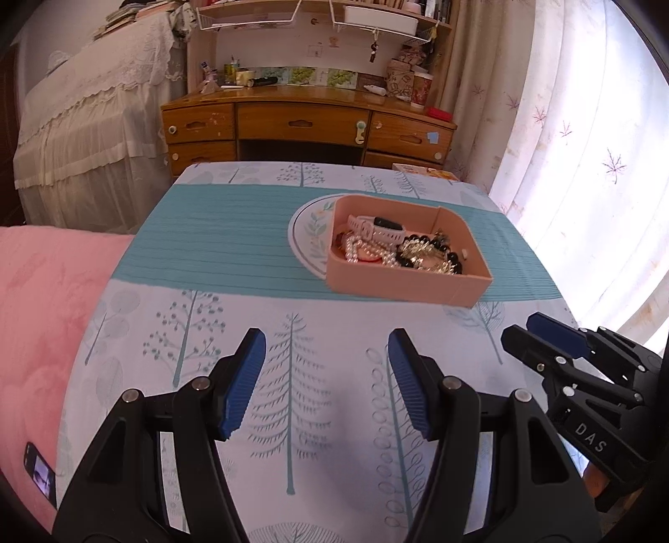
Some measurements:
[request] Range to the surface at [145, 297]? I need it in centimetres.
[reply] 22.6cm
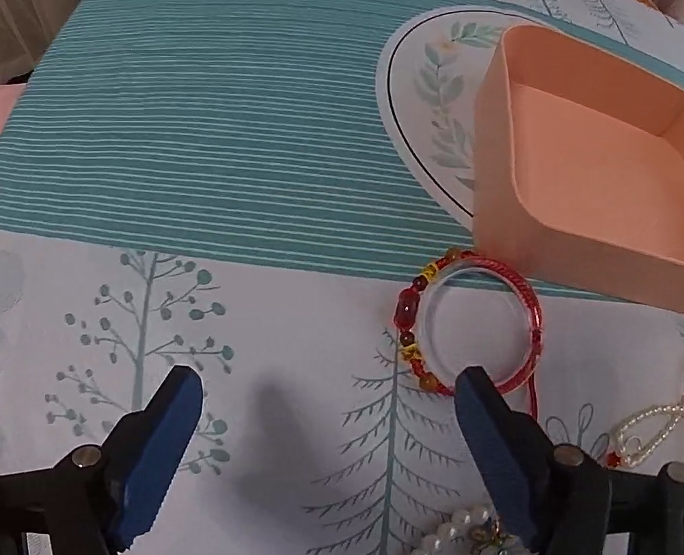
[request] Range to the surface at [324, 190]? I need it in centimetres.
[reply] 18.1cm
